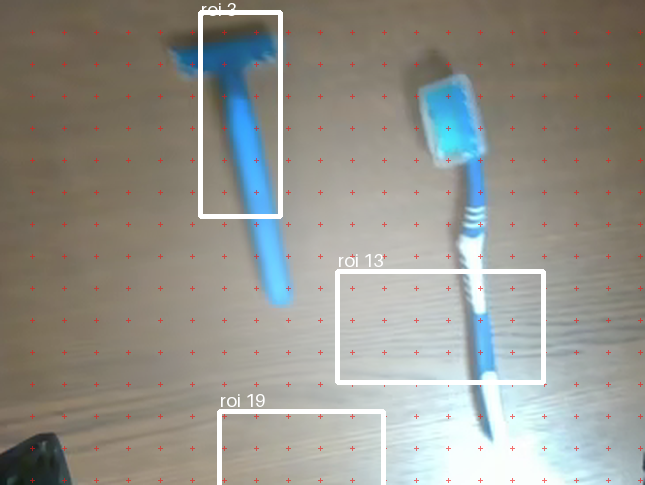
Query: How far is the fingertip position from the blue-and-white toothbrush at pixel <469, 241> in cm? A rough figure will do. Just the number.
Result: 19
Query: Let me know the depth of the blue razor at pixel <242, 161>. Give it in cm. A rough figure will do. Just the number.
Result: 24
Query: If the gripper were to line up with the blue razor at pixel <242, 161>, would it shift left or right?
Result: left
